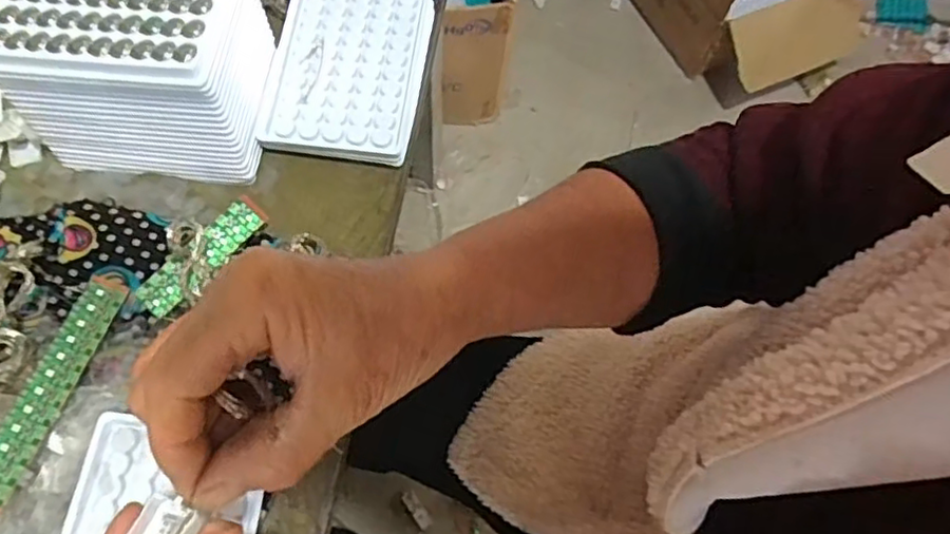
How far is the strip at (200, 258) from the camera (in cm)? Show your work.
Edges: (247, 198), (140, 311)
True span ≈ 9.2 cm
Apparent span = √((247 - 140)² + (311 - 198)²) = 156 px
Focal length ≈ 670 px
Depth = focal length × true span / apparent span = 670 × 9.2 / 156 = 39.5 cm
